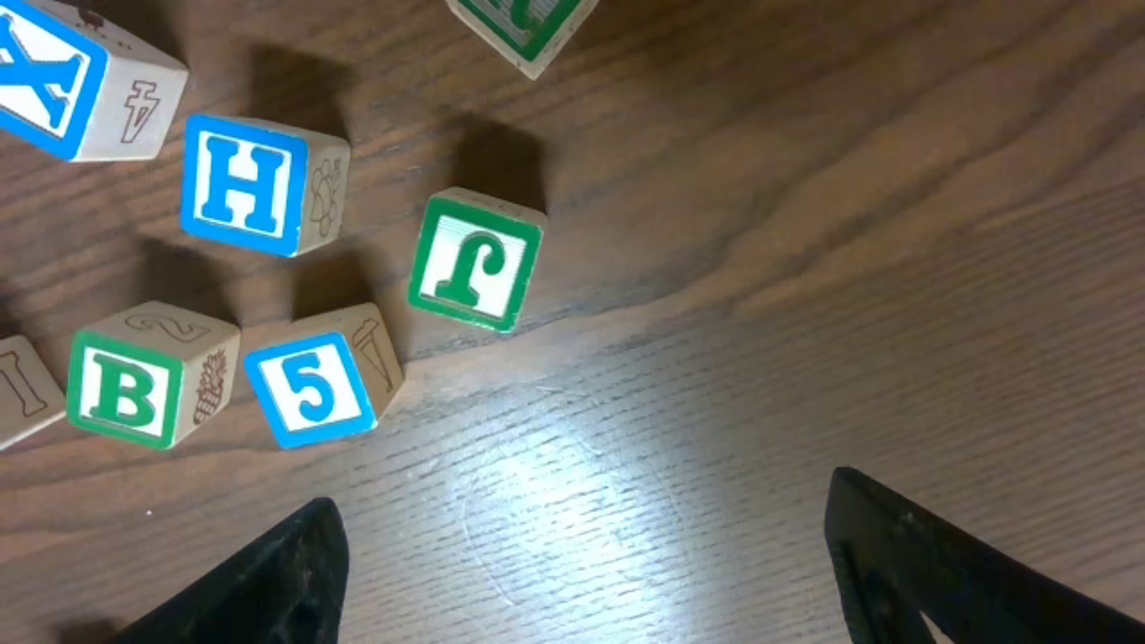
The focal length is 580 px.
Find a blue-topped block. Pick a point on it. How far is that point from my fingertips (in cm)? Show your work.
Where the fingertips would meet: pixel (565, 532), depth ≈ 9.5 cm
Blue-topped block: pixel (263, 172), depth ≈ 14.2 cm
Forward = object depth - fingertip depth = 14.2 - 9.5 = 4.7 cm
Right of the fingertips ≈ -7.5 cm
Down from the fingertips ≈ -7.1 cm
Distance = √(forward² + right² + down²) = √(4.7² + (-7.5)² + (-7.1)²) = 11.3 cm
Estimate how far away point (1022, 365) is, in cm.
19.1
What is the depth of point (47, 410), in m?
0.18
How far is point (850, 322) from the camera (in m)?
0.19
